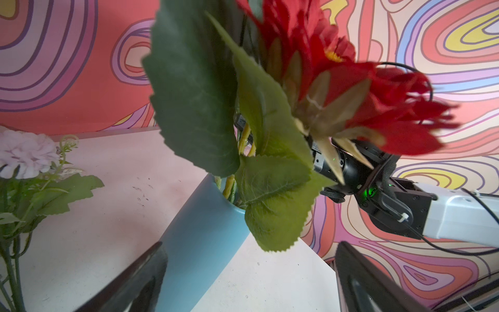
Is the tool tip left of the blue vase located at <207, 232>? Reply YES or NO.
NO
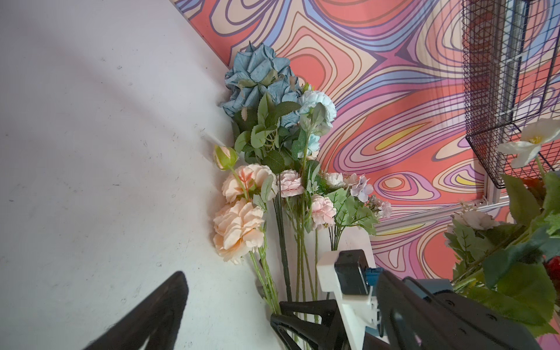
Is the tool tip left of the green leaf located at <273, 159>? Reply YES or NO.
NO
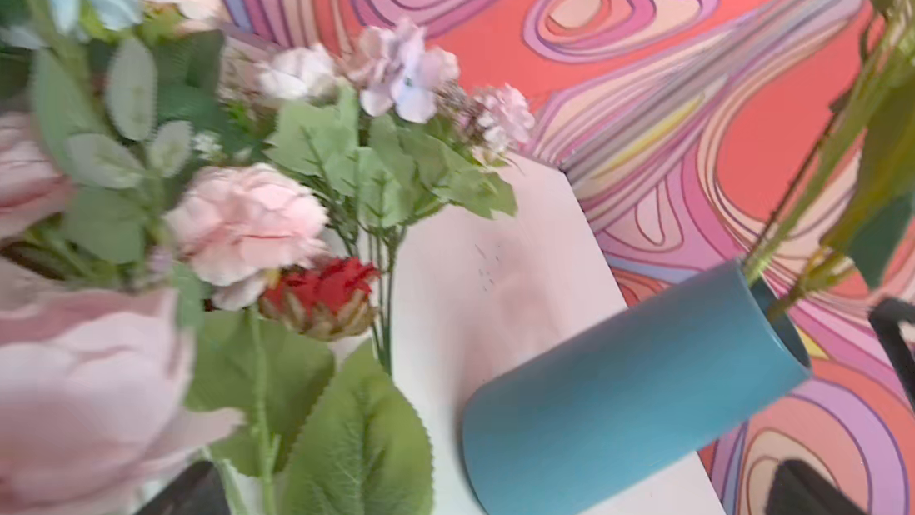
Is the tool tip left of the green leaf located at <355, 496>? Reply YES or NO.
NO
